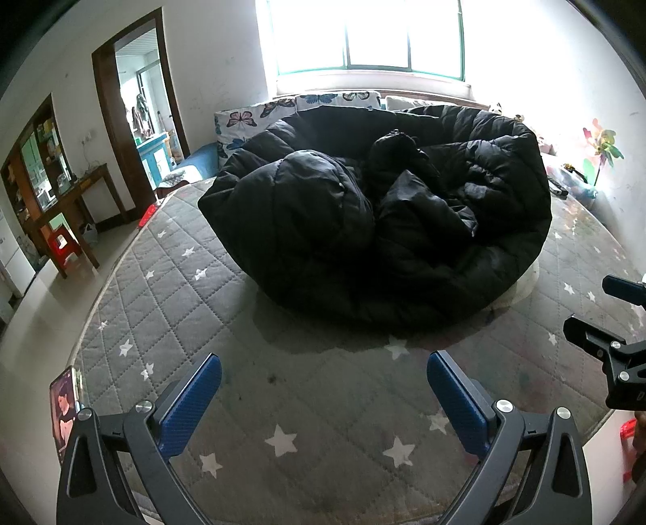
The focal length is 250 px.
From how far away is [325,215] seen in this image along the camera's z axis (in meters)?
0.206

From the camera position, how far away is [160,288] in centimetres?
32.9

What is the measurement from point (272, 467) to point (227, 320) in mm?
174

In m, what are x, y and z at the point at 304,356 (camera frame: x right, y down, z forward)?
(-0.018, 0.077, 0.237)

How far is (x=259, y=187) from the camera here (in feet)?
0.680

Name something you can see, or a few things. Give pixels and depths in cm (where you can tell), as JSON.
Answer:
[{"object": "big black puffer coat", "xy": [376, 226], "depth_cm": 24.0}, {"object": "doorway", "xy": [137, 97]}, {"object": "phone", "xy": [63, 408]}]

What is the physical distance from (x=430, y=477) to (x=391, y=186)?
0.289 m

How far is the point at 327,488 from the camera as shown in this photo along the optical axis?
0.474 feet

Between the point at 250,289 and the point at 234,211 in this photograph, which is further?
the point at 250,289

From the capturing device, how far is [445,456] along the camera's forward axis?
14.9 cm

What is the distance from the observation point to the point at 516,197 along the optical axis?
0.704 feet

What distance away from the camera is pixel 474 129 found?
30.5 centimetres

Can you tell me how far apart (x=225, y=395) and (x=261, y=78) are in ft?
7.501

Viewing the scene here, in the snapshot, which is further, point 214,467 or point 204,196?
point 204,196

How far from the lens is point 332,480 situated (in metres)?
0.149

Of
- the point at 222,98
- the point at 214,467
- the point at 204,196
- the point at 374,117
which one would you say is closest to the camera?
the point at 214,467

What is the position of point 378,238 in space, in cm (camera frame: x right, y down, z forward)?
(5.5, -4.0, 23.7)

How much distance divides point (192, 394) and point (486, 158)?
38.7 cm
